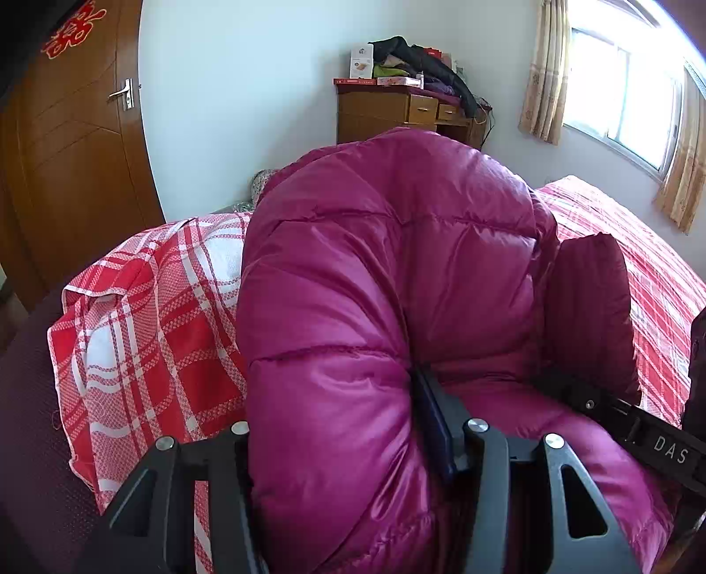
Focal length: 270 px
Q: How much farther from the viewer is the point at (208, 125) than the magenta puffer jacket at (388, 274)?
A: About 91.2 centimetres.
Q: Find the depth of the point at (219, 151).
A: About 114.5 centimetres.
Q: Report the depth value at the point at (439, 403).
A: About 8.3 centimetres.
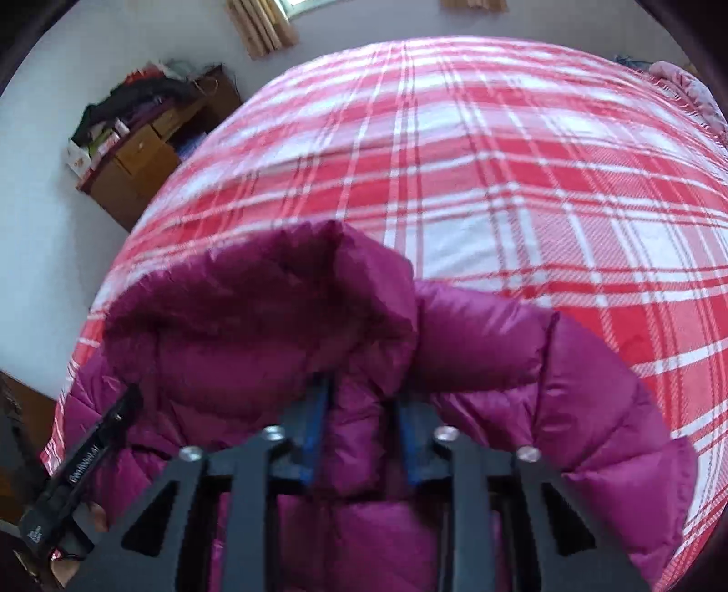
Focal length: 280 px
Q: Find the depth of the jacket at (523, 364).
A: About 9.1 centimetres.
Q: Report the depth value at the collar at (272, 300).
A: About 12.4 centimetres.
